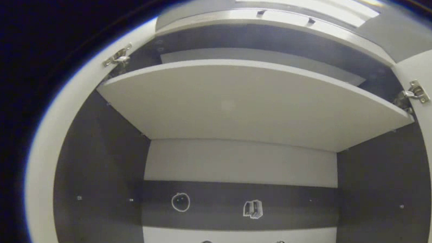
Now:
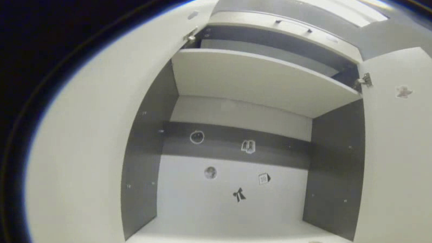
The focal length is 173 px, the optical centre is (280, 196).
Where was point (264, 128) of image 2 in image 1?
[273, 178]
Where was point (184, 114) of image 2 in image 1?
[160, 168]
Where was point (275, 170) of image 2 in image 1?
[293, 235]
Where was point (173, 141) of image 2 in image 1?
[152, 209]
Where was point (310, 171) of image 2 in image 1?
[340, 229]
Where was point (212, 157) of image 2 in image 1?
[206, 227]
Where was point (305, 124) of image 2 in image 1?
[328, 163]
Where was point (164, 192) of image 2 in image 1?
out of view
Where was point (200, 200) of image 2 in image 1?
out of view
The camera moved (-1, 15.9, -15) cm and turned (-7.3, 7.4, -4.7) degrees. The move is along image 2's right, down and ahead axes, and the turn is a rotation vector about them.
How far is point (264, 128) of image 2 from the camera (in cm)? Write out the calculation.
Match in image 1: (273, 178)
Lens distortion: too large to triangulate
Depth ≈ 55.0 cm
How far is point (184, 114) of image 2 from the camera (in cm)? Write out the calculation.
Match in image 1: (160, 168)
Lens distortion: too large to triangulate
Depth ≈ 43.6 cm
